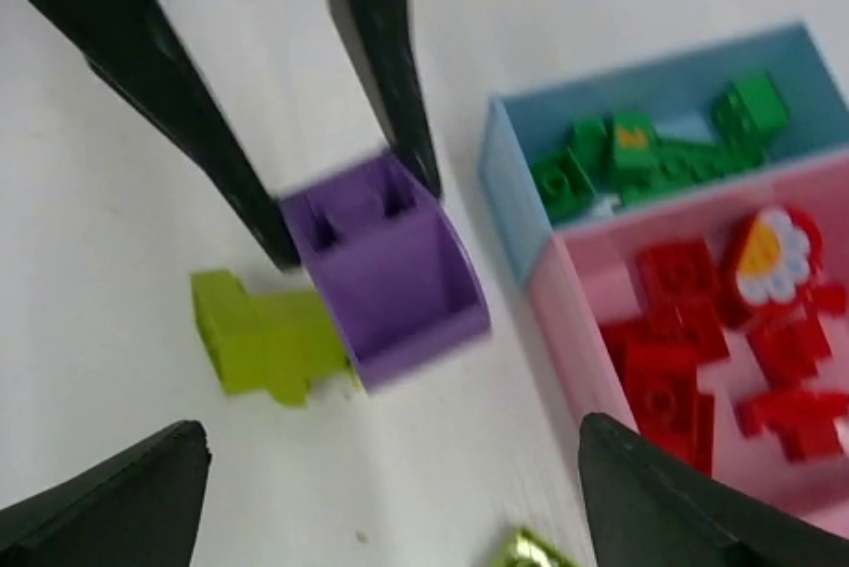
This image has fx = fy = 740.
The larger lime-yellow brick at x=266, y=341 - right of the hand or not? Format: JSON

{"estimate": false}

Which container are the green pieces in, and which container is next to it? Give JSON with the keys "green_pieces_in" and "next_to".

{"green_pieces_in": "blue container", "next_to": "pink container"}

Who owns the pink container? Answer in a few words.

Can't tell from the photo.

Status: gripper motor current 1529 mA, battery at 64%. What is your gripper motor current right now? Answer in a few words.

1529 mA

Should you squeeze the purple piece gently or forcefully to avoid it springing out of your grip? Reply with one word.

Gently

